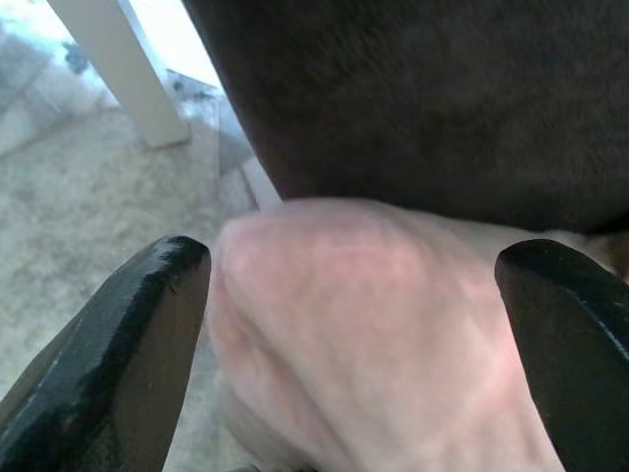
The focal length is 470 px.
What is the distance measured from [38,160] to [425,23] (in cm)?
58.6

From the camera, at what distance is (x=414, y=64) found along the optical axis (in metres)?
0.128

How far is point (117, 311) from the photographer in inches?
2.64

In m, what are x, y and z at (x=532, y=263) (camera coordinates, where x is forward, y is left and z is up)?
(0.087, -0.041, -0.005)

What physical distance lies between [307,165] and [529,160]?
3.48 inches

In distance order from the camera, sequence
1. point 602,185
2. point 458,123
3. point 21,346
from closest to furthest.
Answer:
point 458,123 → point 602,185 → point 21,346

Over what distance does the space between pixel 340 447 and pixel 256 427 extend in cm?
4.7

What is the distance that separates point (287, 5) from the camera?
0.108m

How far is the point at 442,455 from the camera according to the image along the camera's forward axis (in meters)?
0.170

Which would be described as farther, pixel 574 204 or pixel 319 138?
pixel 574 204

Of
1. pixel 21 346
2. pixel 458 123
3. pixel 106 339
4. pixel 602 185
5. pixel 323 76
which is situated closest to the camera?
pixel 106 339

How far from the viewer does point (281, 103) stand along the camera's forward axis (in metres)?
0.145

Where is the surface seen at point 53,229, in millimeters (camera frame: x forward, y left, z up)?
(536, 302, 8)

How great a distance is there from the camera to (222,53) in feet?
0.423

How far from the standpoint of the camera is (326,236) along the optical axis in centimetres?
16.5

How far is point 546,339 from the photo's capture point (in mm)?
81

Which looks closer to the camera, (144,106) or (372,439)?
(372,439)

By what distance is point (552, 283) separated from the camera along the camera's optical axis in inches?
3.09

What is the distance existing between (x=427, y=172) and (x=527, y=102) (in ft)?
0.159

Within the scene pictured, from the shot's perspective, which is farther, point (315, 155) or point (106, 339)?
point (315, 155)

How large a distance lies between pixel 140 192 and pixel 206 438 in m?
0.285

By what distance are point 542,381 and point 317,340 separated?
0.083 metres

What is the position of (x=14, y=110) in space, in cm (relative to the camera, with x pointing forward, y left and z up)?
(59.8, 38.9, 16.2)
